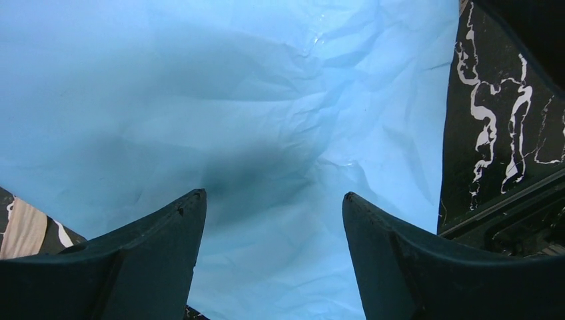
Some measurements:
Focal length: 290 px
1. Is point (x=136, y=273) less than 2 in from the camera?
no
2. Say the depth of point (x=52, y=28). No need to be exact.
approx. 5 in
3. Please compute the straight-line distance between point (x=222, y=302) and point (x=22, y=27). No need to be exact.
approx. 8 in
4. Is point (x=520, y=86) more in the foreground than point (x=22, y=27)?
no
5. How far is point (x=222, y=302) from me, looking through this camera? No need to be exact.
approx. 8 in
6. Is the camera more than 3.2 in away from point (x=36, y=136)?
yes
